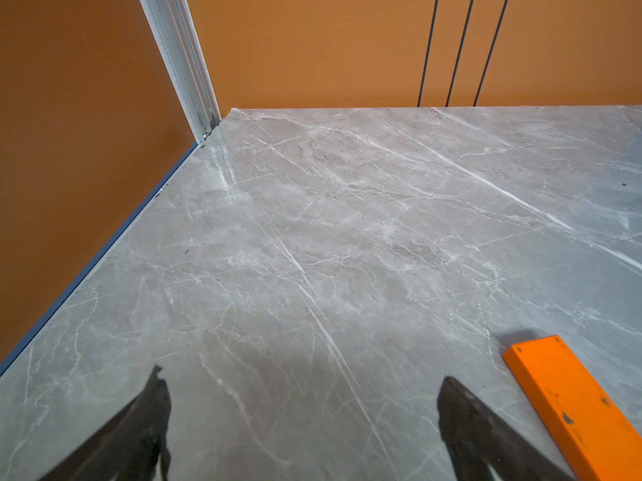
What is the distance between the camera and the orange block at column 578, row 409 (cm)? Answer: 13.9
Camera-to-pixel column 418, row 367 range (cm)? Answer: 16.9
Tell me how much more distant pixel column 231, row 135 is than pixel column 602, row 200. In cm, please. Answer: 13.2
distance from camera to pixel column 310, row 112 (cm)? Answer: 41.2
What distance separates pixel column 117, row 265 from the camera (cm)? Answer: 23.8
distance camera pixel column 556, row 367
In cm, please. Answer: 15.2
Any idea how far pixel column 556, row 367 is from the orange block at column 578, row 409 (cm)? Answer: 1.8
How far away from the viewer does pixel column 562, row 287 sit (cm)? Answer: 19.8
